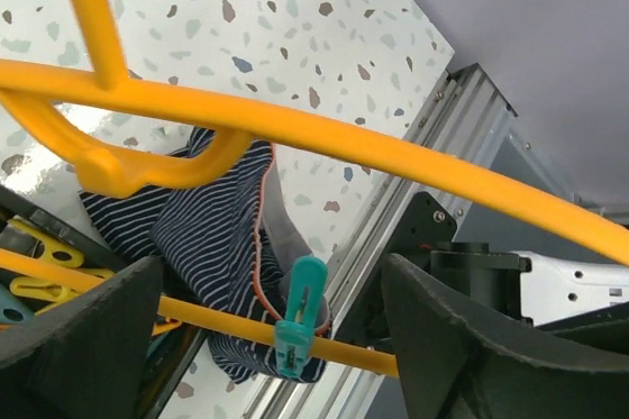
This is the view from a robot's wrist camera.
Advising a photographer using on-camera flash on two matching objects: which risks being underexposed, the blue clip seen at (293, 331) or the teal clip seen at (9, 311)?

The teal clip.

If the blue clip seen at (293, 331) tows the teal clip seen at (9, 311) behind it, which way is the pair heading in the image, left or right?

Right.

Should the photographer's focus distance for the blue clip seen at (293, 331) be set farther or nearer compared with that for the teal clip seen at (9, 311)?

Nearer.

